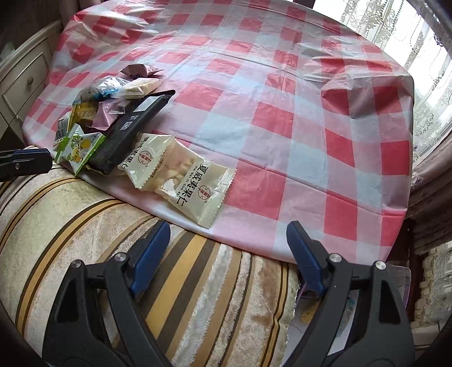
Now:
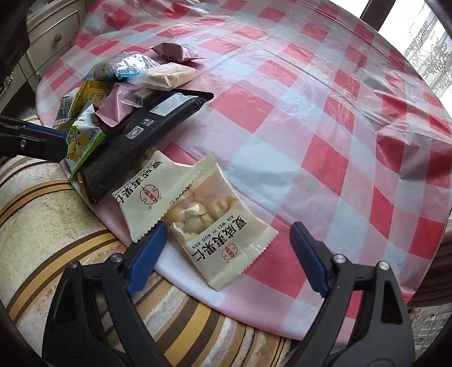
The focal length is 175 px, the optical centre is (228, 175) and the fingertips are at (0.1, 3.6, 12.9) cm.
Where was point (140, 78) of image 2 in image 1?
[120, 92]
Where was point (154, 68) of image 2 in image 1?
[128, 84]
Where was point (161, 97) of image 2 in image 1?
[137, 103]
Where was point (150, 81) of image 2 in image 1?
[128, 92]
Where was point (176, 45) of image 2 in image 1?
[139, 64]
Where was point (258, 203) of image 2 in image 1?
[223, 153]
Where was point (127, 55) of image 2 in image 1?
[103, 79]
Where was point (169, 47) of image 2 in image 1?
[134, 67]
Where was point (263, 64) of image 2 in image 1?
[210, 63]
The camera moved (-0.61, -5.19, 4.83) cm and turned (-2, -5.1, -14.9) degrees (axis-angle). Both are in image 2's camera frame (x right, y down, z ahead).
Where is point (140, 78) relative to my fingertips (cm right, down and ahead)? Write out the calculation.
In image 1: (120, 92)
Lens distortion: too large to triangulate
Depth ≈ 13.9 cm
Right of the camera ≈ -8.9 cm
Down from the camera ≈ -9.9 cm
Offset = (right, down, depth) - fingertips = (-8.9, -9.9, 13.9) - (0.1, 3.6, 12.9) = (-9.0, -13.5, 1.0) cm
Between the fingers? no
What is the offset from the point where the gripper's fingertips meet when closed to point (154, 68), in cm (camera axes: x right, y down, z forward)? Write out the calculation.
In image 1: (128, 84)
Lens distortion: too large to triangulate
Depth ≈ 14.9 cm
Right of the camera ≈ -8.0 cm
Down from the camera ≈ -11.5 cm
Offset = (right, down, depth) - fingertips = (-8.0, -11.5, 14.9) - (0.1, 3.6, 12.9) = (-8.1, -15.1, 2.0) cm
Between the fingers? no
